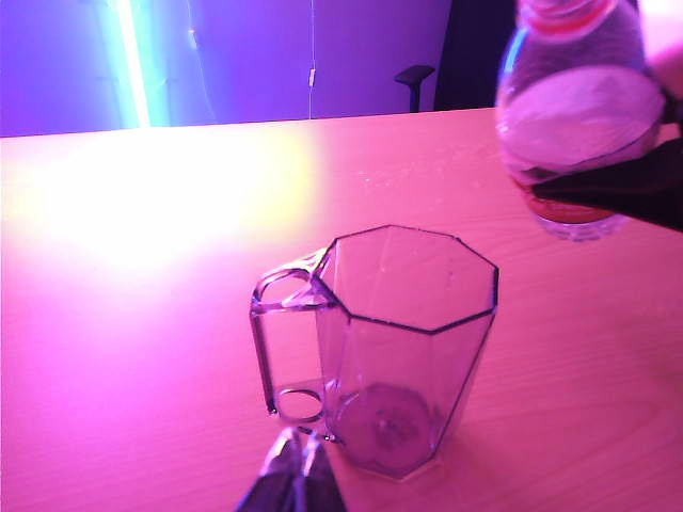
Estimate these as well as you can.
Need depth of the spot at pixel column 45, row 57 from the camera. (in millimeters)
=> 1517 millimeters
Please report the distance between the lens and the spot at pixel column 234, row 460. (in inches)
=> 9.6 inches
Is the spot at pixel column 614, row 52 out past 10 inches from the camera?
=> no
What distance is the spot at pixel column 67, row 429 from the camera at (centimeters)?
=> 25.6 centimeters
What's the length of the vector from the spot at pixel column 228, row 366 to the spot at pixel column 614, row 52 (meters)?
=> 0.253 meters
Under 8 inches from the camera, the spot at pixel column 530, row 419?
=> no
